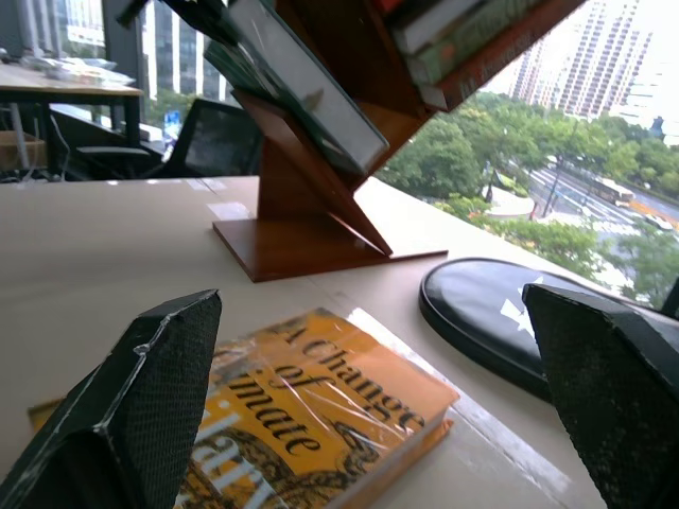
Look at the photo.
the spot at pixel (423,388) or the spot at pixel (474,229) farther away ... spot at pixel (474,229)
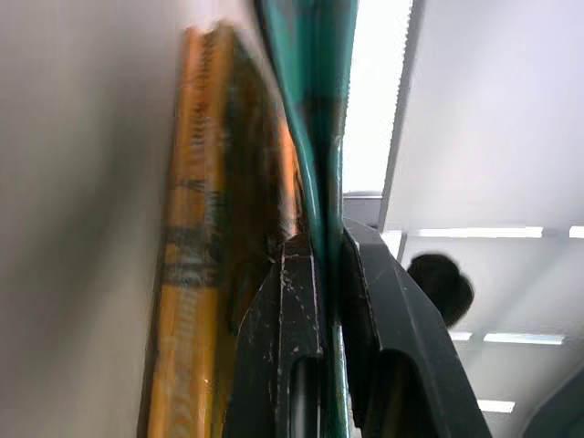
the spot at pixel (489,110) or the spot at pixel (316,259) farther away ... spot at pixel (489,110)
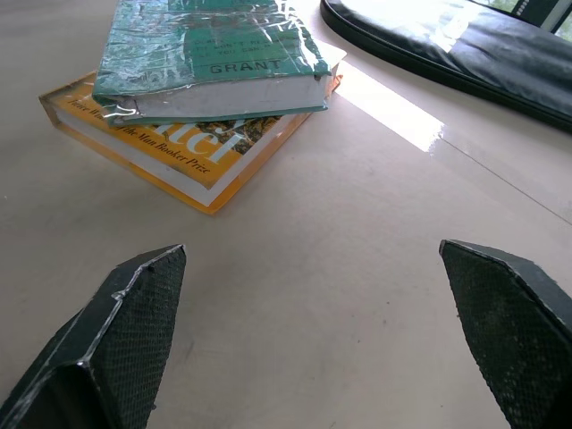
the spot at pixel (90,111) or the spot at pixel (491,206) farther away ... spot at pixel (491,206)
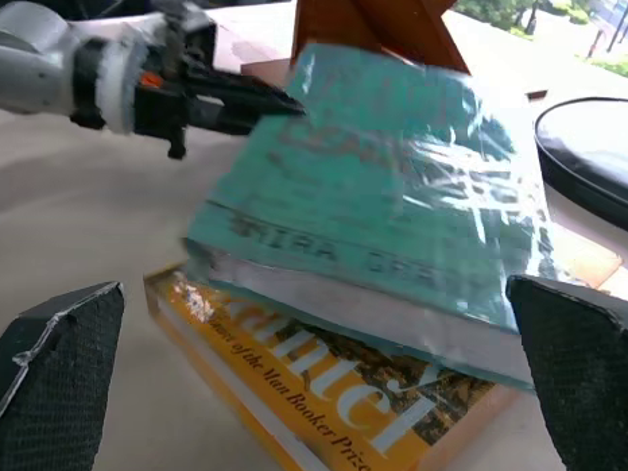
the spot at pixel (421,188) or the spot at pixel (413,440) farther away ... spot at pixel (421,188)
